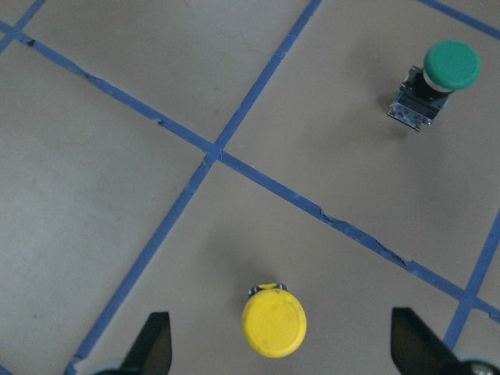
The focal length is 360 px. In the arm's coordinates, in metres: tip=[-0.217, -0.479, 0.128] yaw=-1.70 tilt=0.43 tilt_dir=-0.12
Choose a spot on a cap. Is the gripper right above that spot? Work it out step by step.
Cap: at (273, 319)
Spot straight below the gripper: (272, 315)
Error right in the image ≈ 0.001 m
Error up in the image ≈ -0.003 m
Image right, in the arm's axes = (cos(yaw), sin(yaw)) = (cos(-1.70), sin(-1.70)) = (-0.129, -0.992)
Image up, in the arm's axes = (-sin(yaw), cos(yaw)) = (0.992, -0.129)
Move = error right × image right + error up × image up = 0.001 × (-0.129, -0.992) + (-0.003) × (0.992, -0.129) = (-0.003, -0.001) m
Target = tip + move = (-0.217, -0.479) + (-0.003, -0.001) = (-0.220, -0.480) m
Length of the move = √((-0.003)² + (-0.001)²) = 0.003 m
Lined up (within 0.02 m)? 0.003 < 0.02, so yes
